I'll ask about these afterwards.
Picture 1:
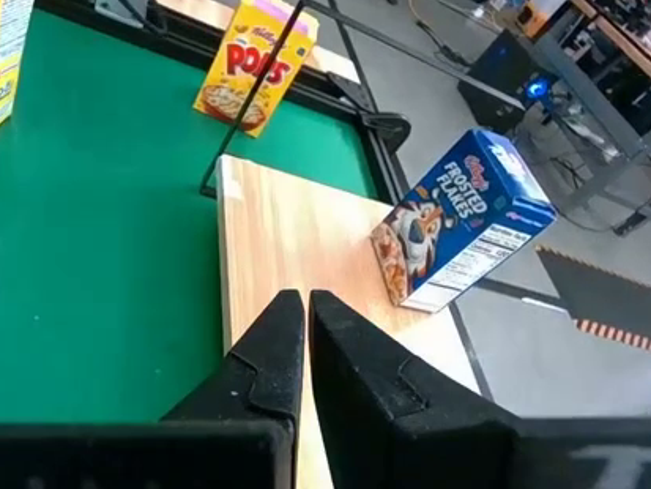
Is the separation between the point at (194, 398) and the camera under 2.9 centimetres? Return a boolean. False
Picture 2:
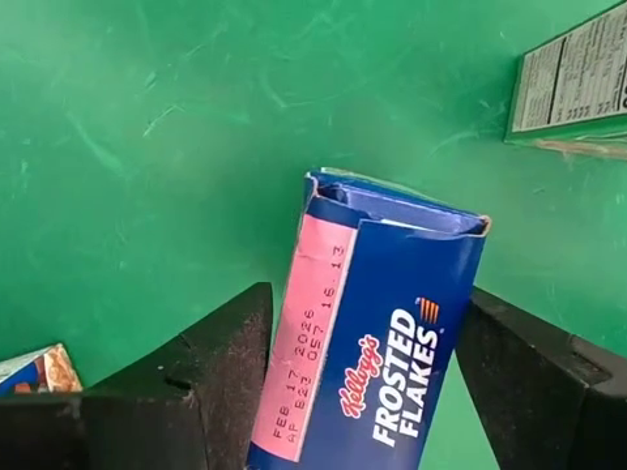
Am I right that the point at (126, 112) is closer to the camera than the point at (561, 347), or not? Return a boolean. False
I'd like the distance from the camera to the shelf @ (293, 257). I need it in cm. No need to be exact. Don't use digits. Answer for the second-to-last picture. Thirty-seven centimetres.
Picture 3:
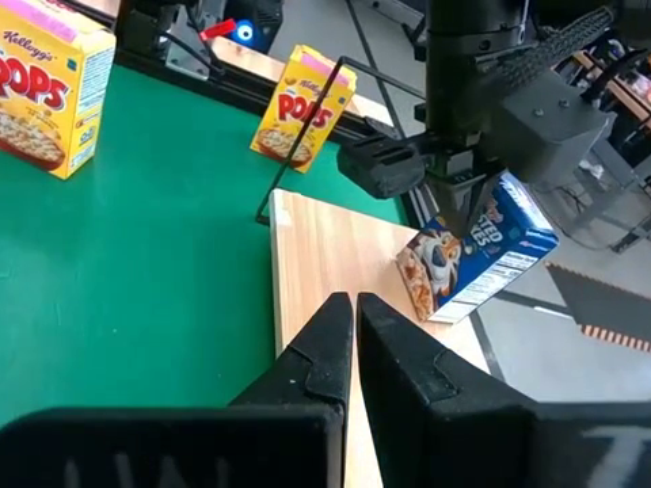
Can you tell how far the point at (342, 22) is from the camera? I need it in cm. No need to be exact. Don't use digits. Three hundred eighty-four centimetres.
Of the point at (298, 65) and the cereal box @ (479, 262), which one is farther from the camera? The point at (298, 65).
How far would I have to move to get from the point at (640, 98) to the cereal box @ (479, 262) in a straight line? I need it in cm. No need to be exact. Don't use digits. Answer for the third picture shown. Three hundred forty-eight centimetres.
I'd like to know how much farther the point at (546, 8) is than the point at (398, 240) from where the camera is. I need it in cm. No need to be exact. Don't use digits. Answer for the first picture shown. Three hundred eighty-five centimetres.
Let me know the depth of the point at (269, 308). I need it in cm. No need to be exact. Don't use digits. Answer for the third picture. Thirty-seven centimetres.
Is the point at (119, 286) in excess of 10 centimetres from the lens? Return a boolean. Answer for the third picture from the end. True
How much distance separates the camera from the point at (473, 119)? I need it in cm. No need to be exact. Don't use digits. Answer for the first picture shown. Three hundred forty-eight centimetres.
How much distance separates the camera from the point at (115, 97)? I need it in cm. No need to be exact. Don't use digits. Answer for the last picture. Forty-seven centimetres.
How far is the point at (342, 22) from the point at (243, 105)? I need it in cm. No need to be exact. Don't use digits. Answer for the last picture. Three hundred seventy-two centimetres.
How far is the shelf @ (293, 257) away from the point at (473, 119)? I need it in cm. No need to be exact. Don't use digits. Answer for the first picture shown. Three hundred thirty-seven centimetres.
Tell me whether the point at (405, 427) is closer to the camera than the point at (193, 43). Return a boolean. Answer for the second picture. True
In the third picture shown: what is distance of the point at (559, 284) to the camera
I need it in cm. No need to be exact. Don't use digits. Two hundred forty-six centimetres.
